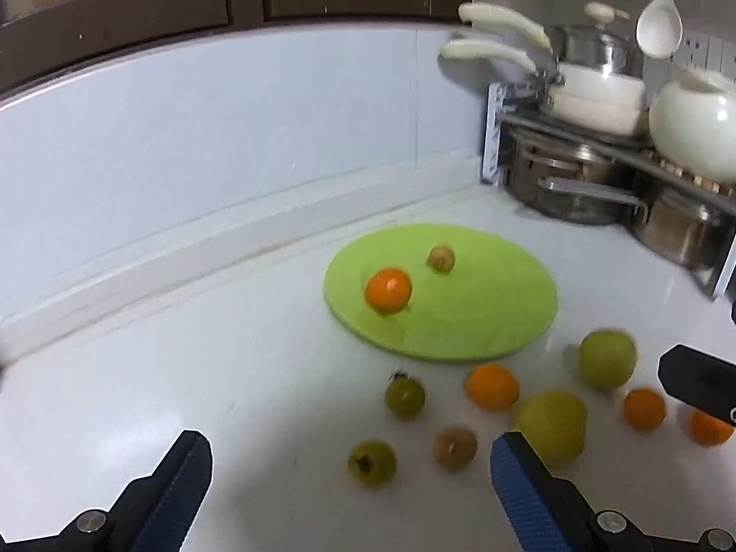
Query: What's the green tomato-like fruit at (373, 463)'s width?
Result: approx. 2.9 centimetres
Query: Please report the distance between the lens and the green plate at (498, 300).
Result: approx. 37.6 centimetres
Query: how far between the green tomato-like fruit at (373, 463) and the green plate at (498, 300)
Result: approx. 21.6 centimetres
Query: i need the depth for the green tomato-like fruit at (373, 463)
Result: approx. 23.3 centimetres
